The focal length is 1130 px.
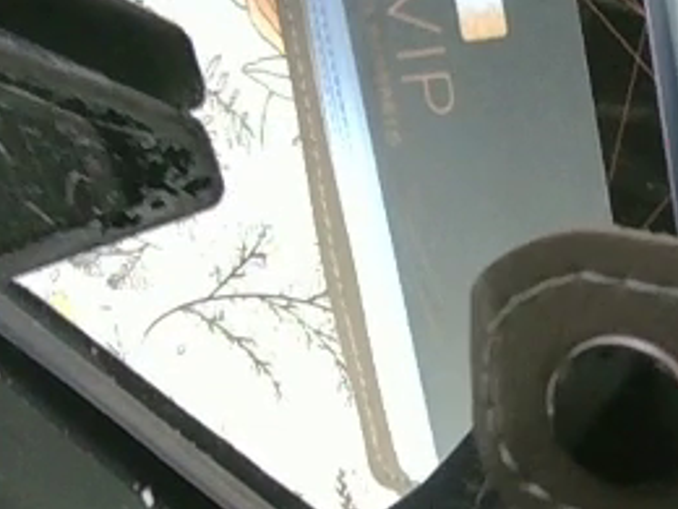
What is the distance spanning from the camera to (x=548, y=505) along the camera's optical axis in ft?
0.249

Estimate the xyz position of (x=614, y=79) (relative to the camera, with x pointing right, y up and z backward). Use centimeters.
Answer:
(3.5, 2.2, -13.9)

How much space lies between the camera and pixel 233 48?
0.718 ft

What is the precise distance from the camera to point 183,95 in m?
0.173

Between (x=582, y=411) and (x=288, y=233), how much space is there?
15.1cm

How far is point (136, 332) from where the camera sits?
276 mm

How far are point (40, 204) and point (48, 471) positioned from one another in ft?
0.668

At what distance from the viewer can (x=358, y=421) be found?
0.215 meters

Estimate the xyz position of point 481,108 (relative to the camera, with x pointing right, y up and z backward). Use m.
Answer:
(0.020, 0.020, -0.157)

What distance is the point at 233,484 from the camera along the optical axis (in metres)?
0.266

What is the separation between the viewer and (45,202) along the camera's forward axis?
143mm

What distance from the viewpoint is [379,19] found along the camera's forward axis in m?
0.167

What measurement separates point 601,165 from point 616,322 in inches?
2.95

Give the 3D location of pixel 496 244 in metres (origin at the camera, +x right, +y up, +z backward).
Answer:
(0.023, 0.001, -0.161)

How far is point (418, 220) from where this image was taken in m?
0.173

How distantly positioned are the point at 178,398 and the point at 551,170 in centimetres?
14.3
